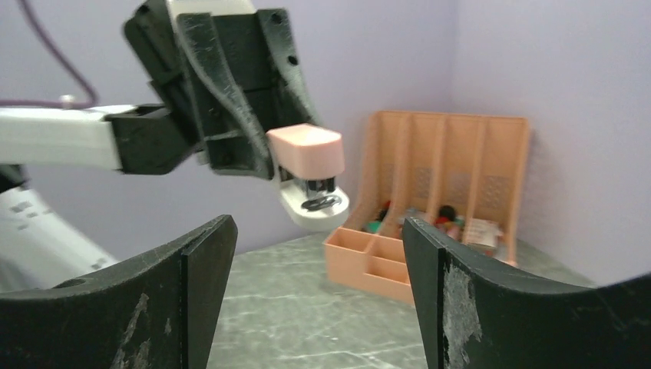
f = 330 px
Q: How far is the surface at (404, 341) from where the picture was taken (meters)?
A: ~0.527 meters
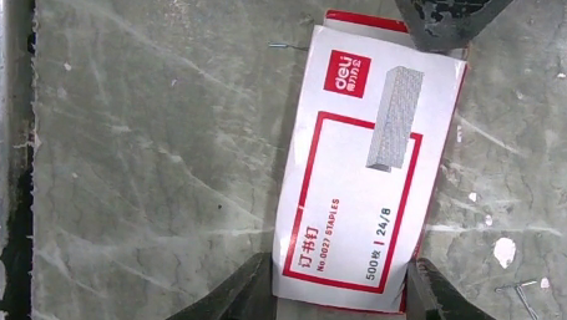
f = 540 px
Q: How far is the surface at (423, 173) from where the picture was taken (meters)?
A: ~0.132 meters
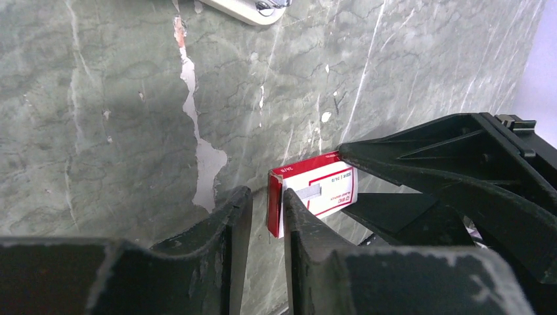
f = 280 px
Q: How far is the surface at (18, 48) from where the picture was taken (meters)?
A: ~0.079 meters
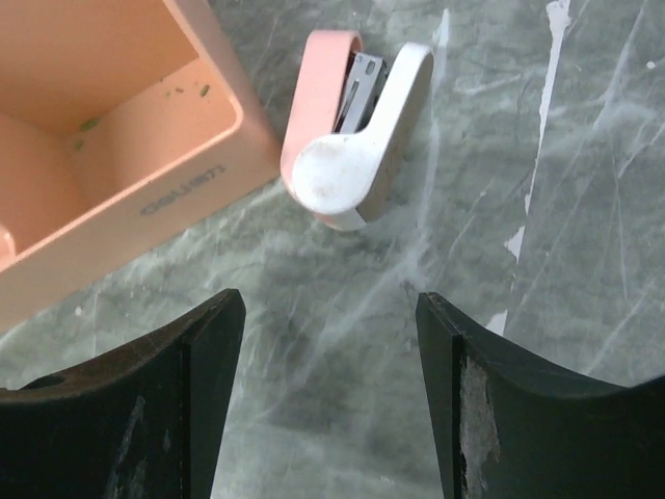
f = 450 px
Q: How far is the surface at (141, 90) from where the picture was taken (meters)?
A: ~0.184 meters
